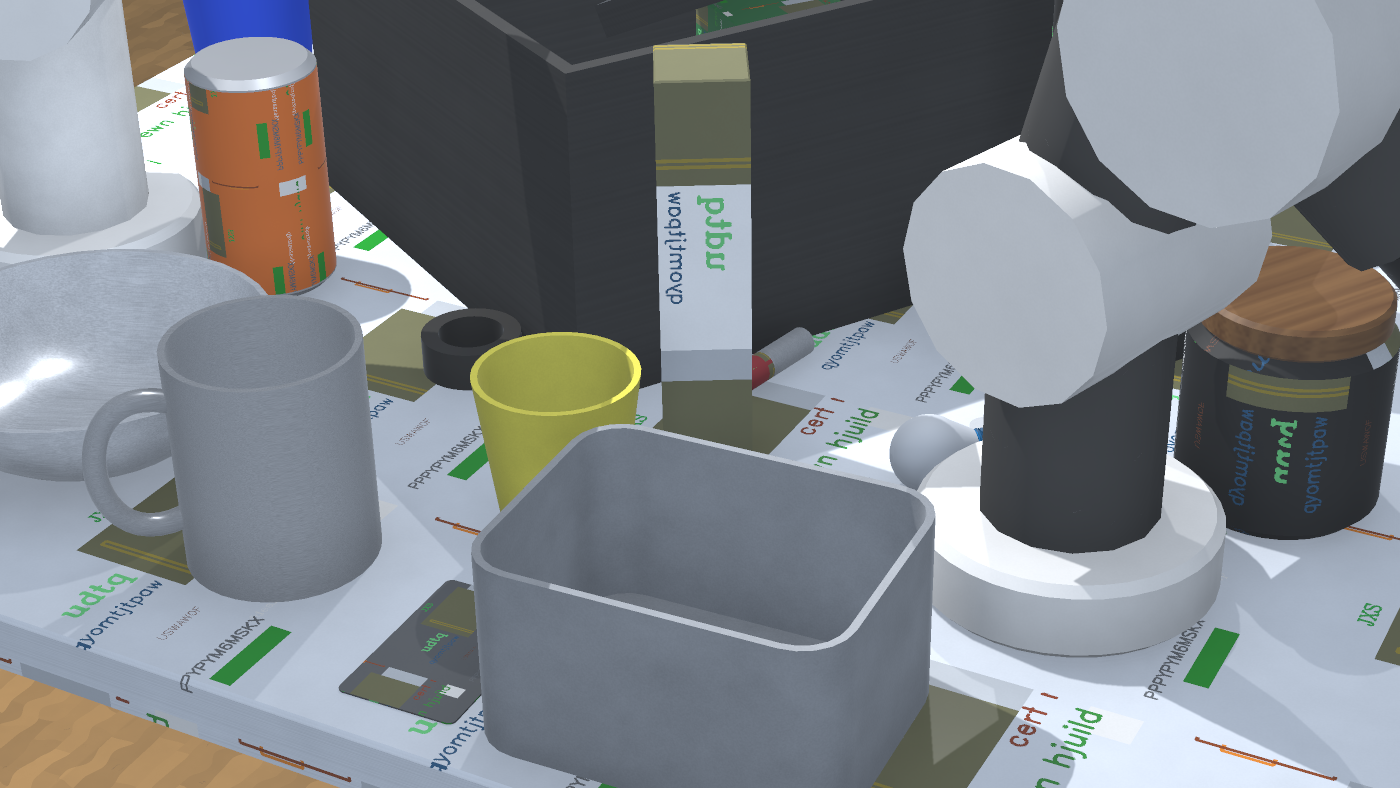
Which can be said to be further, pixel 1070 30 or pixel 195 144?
pixel 195 144

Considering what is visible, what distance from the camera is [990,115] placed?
1.219m

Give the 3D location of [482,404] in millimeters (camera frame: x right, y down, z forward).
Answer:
(-90, 4, 1011)

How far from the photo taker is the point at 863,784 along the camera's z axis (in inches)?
35.52

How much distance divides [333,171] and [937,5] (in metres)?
0.381

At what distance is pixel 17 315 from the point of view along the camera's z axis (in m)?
1.181

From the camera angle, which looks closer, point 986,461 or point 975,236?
point 975,236

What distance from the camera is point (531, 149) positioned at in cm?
113.0

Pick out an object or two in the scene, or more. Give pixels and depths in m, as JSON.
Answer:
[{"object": "can", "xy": [262, 161], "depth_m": 1.219}, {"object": "battery", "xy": [780, 355], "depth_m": 1.178}]

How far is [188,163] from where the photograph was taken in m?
1.412

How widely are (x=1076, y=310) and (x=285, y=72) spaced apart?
1.573 feet

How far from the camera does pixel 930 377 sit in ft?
3.874

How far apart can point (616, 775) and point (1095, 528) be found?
0.220 metres

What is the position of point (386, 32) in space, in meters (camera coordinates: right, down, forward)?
(-0.160, -0.184, 1.245)

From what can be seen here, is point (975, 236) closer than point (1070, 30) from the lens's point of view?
No

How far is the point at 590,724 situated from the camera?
905mm

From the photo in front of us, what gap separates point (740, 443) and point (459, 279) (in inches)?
8.80

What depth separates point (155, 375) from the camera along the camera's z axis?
1181 millimetres
